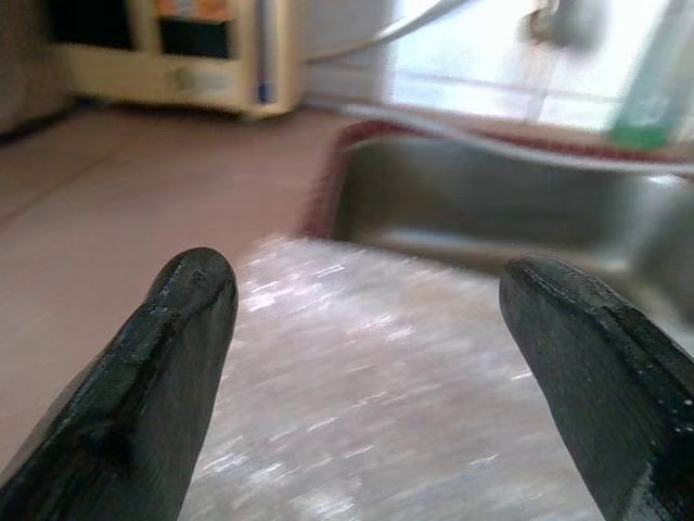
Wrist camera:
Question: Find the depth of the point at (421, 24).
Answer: ~50.9 cm

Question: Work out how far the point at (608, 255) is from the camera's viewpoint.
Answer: ~54.5 cm

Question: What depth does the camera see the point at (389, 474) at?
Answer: ~13.7 cm

